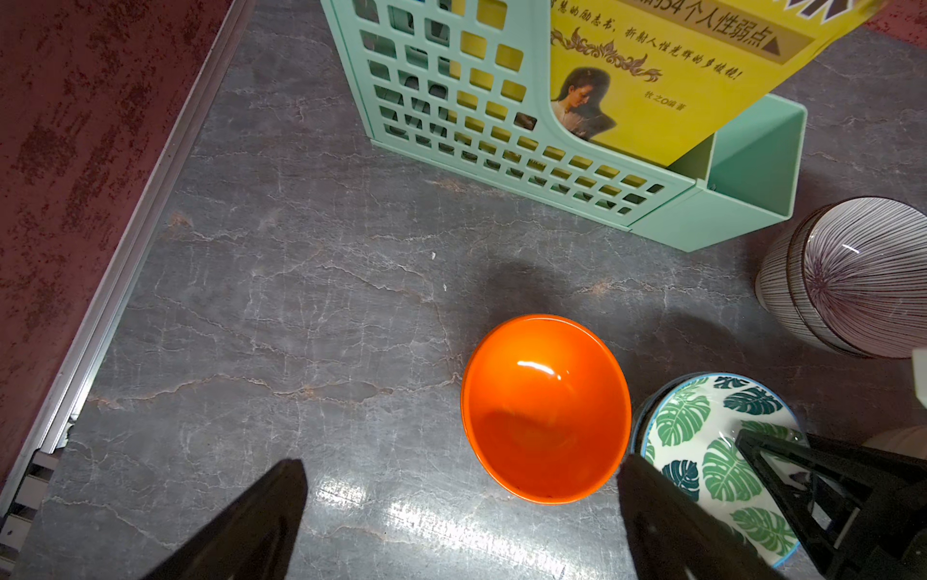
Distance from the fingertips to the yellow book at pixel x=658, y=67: 8.1 inches.
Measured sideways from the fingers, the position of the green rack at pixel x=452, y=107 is 0.2 inches left.
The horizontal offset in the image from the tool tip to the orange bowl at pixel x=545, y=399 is 2.6 inches right.
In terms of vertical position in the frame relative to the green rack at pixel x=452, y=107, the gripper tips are further down.
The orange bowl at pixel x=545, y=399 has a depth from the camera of 10.0 inches.
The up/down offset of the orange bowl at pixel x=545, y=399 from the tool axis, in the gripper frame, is 3.9 inches down.
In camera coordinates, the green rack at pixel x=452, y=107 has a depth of 8.9 inches.
